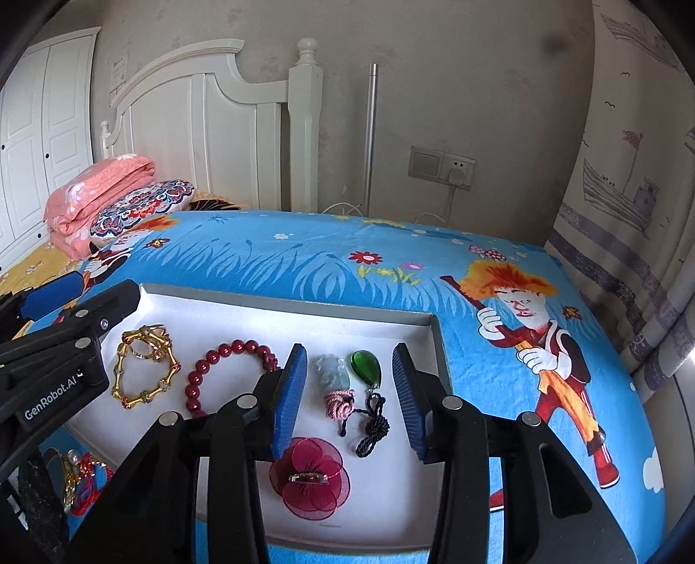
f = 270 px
Q: Which object, pixel (156, 140) or pixel (502, 87), has more distance to the camera?
A: pixel (156, 140)
Q: Which object, pixel (322, 211) or pixel (551, 198), has more distance to the camera?
A: pixel (322, 211)
Q: Which object, pixel (444, 369) or pixel (225, 85), has more distance to the camera?
A: pixel (225, 85)
Q: Between pixel (444, 369) and pixel (551, 198), what's the distance? A rough figure will do.
A: 70 centimetres
Q: Distance between pixel (502, 87) and pixel (225, 85) please
A rough figure will do.
A: 83 centimetres
Q: Depth to pixel (362, 473), please. A rough figure will do.
A: 13 centimetres
